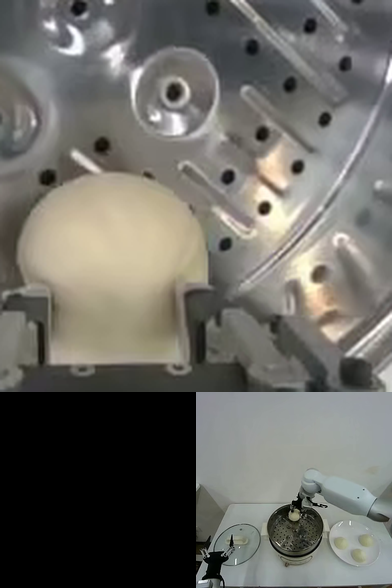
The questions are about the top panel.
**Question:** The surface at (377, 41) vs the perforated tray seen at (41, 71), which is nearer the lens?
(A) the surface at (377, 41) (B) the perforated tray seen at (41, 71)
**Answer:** (B)

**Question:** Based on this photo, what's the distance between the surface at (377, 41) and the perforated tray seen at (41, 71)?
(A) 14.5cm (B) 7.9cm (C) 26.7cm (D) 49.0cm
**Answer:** (A)

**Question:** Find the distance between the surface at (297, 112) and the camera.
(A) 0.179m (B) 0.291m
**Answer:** (B)

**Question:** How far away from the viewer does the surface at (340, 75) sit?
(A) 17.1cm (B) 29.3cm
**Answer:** (B)

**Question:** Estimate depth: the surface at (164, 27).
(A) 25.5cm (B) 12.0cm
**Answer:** (A)

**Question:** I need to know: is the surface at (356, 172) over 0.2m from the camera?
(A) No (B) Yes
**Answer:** (B)

